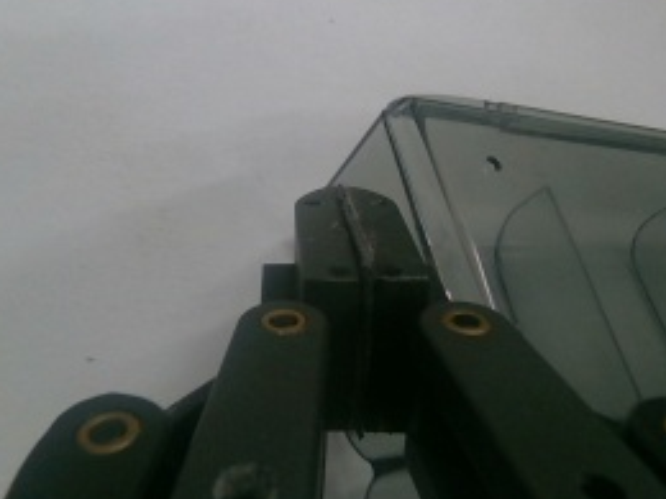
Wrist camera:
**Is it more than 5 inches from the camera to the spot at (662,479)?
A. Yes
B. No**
B. No

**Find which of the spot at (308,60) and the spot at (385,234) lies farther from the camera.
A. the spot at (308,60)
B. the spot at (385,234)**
A. the spot at (308,60)

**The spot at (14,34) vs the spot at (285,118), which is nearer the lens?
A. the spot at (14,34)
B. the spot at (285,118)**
A. the spot at (14,34)

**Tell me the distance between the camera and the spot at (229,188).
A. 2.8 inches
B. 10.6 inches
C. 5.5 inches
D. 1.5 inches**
C. 5.5 inches

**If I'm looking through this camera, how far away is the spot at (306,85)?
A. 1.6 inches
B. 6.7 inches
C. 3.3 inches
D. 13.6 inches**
B. 6.7 inches

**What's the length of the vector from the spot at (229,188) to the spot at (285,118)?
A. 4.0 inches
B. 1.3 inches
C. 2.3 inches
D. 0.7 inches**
B. 1.3 inches

